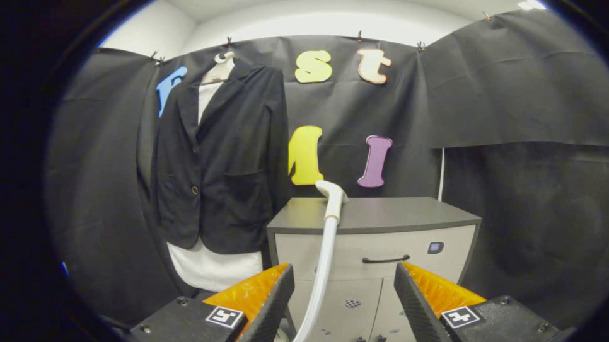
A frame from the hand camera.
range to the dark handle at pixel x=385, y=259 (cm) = 38.8
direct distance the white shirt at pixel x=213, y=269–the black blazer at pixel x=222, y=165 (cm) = 33.8
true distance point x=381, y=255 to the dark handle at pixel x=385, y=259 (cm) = 1.8
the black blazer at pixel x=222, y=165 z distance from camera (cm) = 51.1
